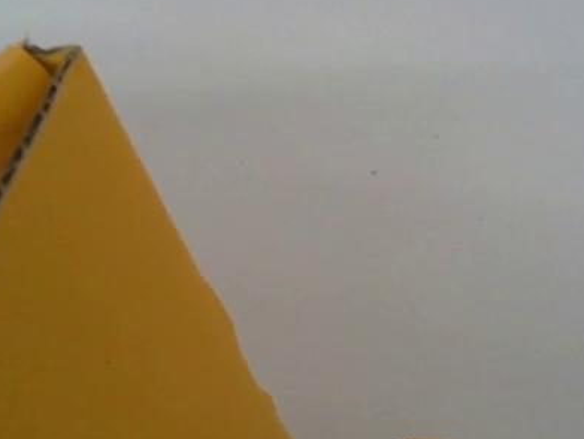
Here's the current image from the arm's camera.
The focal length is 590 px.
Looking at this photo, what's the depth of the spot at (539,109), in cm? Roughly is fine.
Approximately 22cm.

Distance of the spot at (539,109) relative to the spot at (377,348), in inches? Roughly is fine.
Close to 4in.

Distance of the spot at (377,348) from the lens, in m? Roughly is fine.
0.19m.

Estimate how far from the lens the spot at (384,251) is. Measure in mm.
I'd say 202mm.

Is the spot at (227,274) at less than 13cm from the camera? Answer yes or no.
no

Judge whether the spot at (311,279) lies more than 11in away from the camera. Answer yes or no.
no

